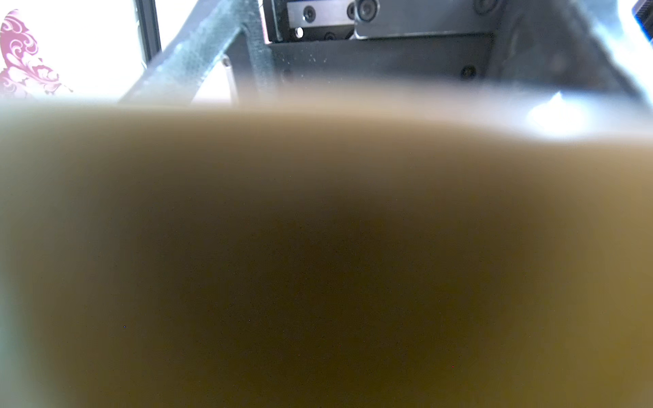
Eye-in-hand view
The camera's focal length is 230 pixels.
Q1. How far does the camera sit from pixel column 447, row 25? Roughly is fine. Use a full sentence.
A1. Pixel column 447, row 25 has a depth from the camera of 0.08 metres.

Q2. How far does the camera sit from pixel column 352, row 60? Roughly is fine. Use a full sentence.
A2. Pixel column 352, row 60 has a depth from the camera of 0.09 metres.

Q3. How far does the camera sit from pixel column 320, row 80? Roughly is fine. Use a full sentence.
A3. Pixel column 320, row 80 has a depth from the camera of 0.10 metres.

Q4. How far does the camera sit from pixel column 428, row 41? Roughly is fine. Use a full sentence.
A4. Pixel column 428, row 41 has a depth from the camera of 0.08 metres.

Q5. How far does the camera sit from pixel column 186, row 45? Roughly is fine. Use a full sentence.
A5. Pixel column 186, row 45 has a depth from the camera of 0.06 metres.

